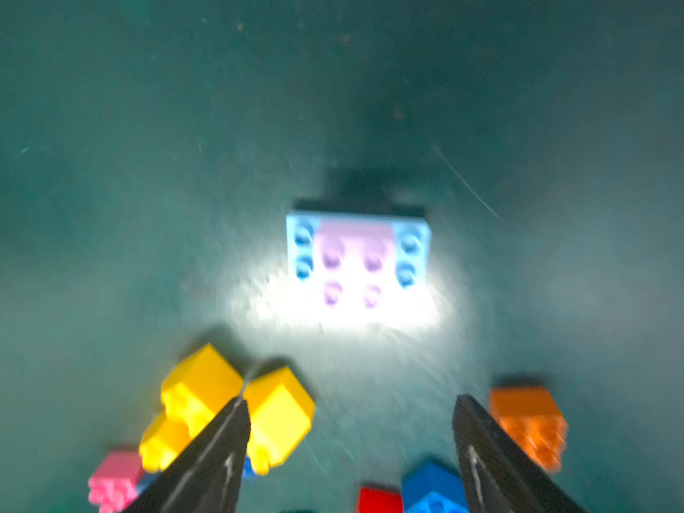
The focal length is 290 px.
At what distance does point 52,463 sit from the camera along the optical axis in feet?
0.79

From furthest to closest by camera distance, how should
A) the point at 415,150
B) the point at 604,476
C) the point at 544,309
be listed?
1. the point at 604,476
2. the point at 544,309
3. the point at 415,150

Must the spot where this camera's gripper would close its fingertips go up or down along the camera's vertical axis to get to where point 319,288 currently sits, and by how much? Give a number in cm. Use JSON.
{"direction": "up", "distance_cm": 3.5}

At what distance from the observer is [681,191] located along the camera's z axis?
12.4 cm

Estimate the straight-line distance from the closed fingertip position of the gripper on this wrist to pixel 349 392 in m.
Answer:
0.09

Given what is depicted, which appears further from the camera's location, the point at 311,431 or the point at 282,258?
the point at 311,431

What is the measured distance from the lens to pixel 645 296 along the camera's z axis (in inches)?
5.64

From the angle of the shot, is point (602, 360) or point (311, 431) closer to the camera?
point (602, 360)

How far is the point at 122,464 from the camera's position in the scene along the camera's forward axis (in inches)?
8.47

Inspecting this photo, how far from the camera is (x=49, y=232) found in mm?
158

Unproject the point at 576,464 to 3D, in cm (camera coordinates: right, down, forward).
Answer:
(15.3, 12.7, 19.0)

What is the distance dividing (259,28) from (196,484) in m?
0.14

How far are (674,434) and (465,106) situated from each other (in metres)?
0.22

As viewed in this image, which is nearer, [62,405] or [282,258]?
[282,258]

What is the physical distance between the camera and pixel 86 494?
0.25 meters

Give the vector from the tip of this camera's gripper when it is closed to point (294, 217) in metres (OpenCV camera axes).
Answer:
(-0.022, -0.067, 0.038)

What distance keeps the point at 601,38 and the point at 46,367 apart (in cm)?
34.7

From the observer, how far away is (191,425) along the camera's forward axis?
165 millimetres

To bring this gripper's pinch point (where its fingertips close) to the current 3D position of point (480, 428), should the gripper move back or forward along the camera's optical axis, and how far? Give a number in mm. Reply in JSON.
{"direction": "back", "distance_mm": 17}

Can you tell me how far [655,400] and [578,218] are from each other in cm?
12.2

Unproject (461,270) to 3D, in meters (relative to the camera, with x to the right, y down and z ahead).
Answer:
(0.061, 0.007, 0.146)

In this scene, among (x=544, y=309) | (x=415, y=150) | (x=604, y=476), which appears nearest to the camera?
(x=415, y=150)

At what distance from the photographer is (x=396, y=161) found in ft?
0.42

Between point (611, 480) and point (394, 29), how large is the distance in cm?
28.5

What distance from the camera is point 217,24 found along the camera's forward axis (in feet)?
0.38

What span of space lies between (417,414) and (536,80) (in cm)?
17.8

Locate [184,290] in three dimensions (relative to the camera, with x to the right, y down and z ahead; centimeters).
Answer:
(-9.0, 1.8, 16.5)
